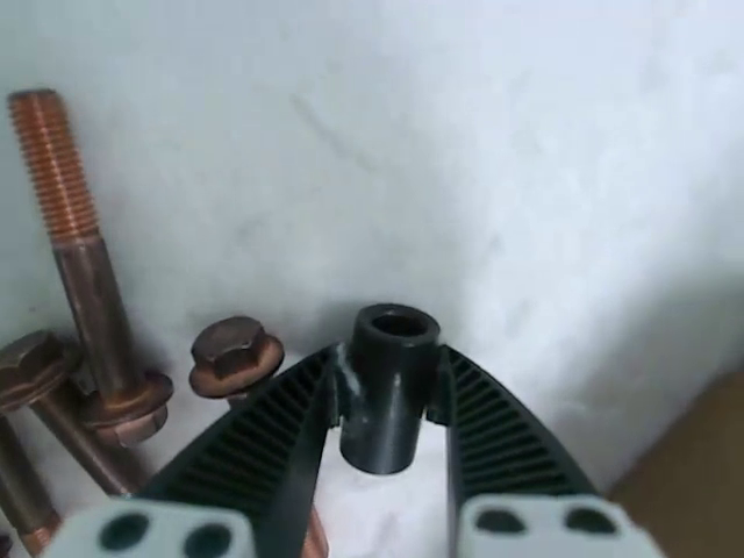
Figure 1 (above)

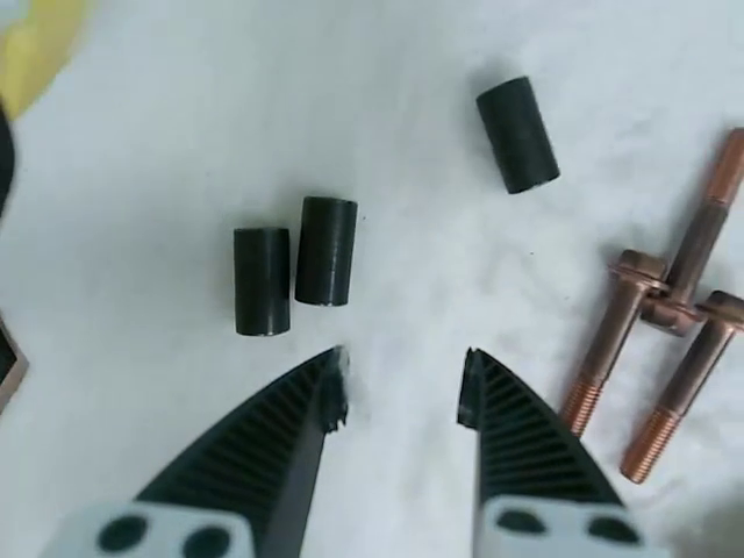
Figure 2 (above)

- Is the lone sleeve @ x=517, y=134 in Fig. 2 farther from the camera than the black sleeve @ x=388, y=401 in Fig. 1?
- yes
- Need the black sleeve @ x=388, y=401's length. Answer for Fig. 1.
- 36 mm
